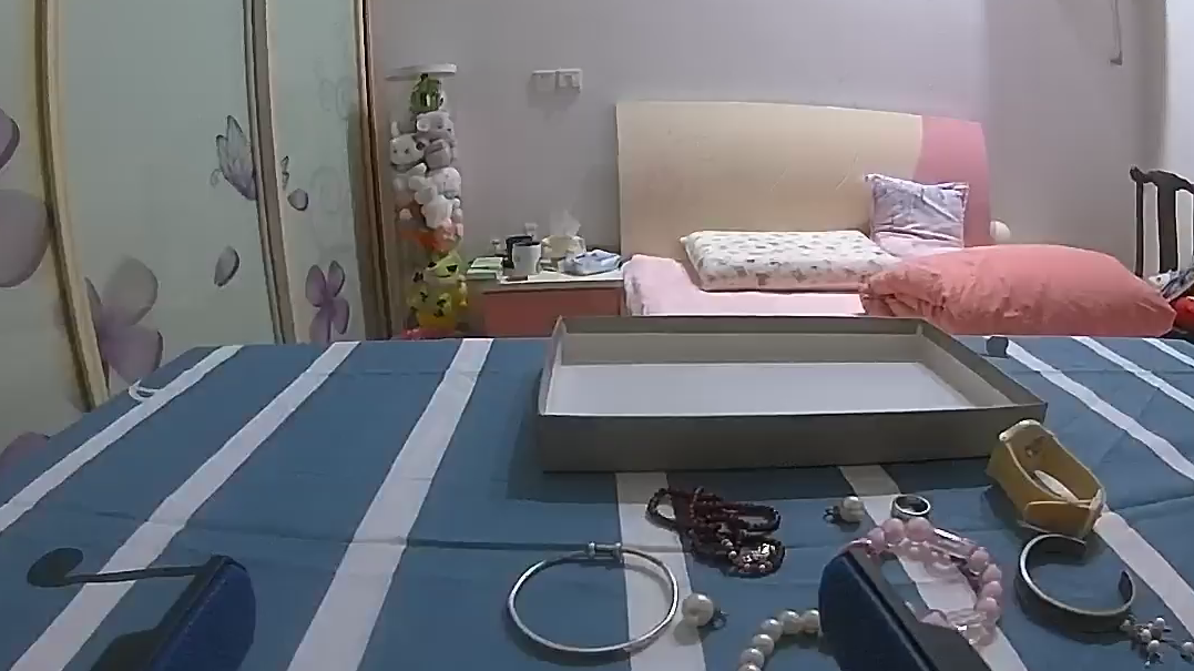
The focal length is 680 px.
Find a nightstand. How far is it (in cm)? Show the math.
Position in the image: (509, 307)
Opposite edges: (474, 314), (623, 291)
Span in the image = sqrt((623 - 474)^2 + (314 - 291)^2) = 151 px
True span ≈ 48.3 cm
Depth = focal length * true span / span in the image = 680 * 48.3 / 151 = 217.5 cm
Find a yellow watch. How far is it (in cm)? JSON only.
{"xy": [1057, 498], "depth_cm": 27.0}
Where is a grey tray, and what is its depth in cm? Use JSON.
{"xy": [632, 393], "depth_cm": 49.3}
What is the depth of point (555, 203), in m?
2.40
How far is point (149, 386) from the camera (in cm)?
55.0
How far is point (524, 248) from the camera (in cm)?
224.6
